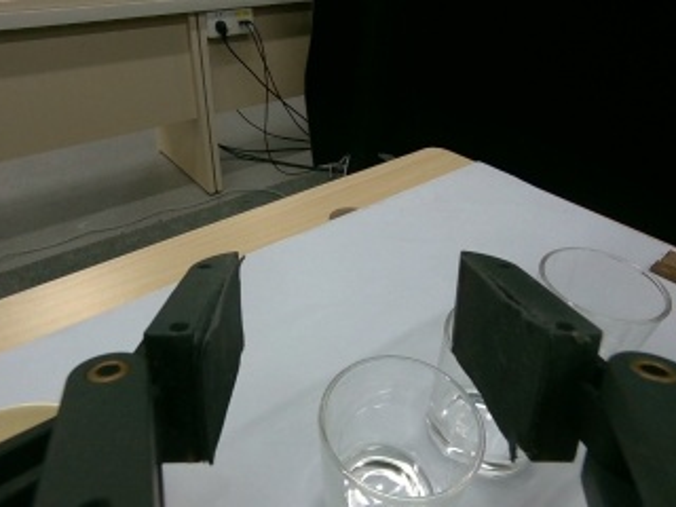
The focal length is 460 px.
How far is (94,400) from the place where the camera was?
0.210ft

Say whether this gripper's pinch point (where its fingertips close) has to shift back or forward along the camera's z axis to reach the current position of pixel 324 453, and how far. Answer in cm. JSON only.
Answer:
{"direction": "forward", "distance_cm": 8.0}

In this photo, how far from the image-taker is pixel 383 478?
0.262 meters

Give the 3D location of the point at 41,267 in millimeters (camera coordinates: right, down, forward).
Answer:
(-977, 45, 1445)

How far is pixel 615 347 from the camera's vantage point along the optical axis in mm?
279

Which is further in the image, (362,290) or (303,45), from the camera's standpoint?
(303,45)

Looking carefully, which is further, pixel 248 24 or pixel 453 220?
pixel 248 24

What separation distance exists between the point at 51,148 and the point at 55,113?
0.385ft

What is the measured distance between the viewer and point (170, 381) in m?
0.075

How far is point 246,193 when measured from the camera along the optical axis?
1.900 metres

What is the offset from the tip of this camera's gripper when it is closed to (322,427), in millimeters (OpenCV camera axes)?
(-10, 68, 85)

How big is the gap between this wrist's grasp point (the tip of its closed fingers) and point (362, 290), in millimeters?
294

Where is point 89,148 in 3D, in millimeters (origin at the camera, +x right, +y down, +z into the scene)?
(-1231, -519, 2196)

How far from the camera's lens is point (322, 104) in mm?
1622

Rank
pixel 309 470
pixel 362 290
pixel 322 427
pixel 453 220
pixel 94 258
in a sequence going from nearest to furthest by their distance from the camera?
pixel 322 427 → pixel 309 470 → pixel 362 290 → pixel 453 220 → pixel 94 258

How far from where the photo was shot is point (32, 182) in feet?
6.252

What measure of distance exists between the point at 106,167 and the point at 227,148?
1.836 feet

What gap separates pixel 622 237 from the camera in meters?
0.495

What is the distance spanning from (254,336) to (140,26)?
4.566 feet

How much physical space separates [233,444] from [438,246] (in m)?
0.279

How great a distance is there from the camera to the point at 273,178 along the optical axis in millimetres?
2012

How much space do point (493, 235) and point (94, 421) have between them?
47.0cm

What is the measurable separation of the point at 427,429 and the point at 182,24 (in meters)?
1.579

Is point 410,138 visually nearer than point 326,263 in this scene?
No

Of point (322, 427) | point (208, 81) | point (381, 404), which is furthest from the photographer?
point (208, 81)

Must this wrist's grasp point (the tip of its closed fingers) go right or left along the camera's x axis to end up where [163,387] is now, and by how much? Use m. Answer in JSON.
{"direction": "left", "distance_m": 0.032}

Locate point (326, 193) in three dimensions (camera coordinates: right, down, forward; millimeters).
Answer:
(-15, -77, 587)
